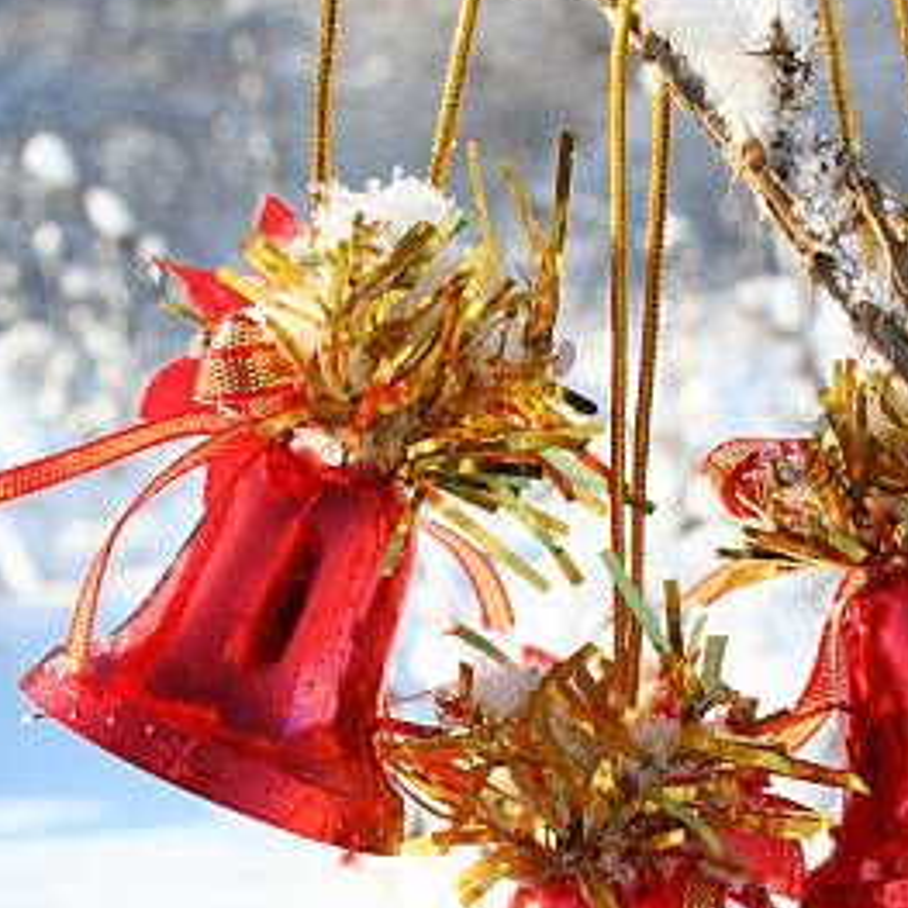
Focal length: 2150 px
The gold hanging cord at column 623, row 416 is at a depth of 27.4 cm.
